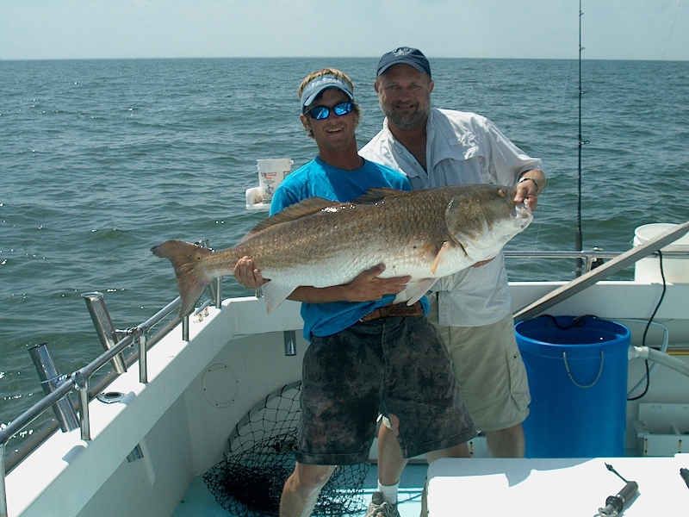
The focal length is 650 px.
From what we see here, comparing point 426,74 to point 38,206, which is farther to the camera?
point 38,206

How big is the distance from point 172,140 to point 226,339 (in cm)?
1722

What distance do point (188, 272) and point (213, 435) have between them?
1654mm

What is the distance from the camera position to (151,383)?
3135 millimetres

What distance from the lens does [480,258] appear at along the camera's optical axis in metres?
2.87

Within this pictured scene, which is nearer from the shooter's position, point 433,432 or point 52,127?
point 433,432

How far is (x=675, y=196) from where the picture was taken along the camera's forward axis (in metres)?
12.9

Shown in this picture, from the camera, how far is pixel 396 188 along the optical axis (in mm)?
3156

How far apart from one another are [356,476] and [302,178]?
80.9 inches

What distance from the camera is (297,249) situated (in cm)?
291

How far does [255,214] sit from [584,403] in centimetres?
848

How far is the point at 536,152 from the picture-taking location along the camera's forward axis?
1559 cm

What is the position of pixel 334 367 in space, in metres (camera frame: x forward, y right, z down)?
(2.98, -0.05, 0.50)

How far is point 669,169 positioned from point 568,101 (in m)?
15.6

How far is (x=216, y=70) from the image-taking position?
7944cm

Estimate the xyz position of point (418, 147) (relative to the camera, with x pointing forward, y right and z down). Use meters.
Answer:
(3.53, 0.40, -0.60)

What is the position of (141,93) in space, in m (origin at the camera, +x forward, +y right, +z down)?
(38.94, -12.09, -9.83)

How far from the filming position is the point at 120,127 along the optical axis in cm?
2355

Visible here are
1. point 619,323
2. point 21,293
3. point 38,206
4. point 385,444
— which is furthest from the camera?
point 38,206

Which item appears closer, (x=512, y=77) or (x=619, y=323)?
(x=619, y=323)

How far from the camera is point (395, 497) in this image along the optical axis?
3.44 m

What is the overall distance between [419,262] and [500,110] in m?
22.9

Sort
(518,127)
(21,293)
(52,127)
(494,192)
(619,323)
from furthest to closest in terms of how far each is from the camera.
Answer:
1. (52,127)
2. (518,127)
3. (21,293)
4. (619,323)
5. (494,192)
